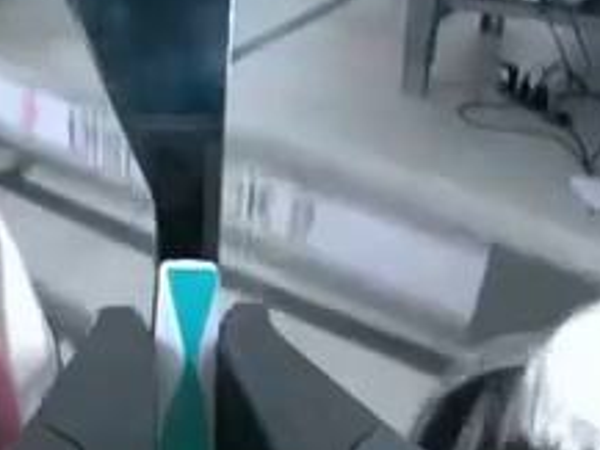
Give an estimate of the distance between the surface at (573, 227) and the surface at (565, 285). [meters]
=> Roughly 2.036 metres.
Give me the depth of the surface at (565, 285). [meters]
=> Roughly 0.120 metres.
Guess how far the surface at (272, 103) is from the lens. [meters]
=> Roughly 2.618 metres.
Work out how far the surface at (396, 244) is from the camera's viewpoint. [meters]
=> Roughly 0.130 metres.
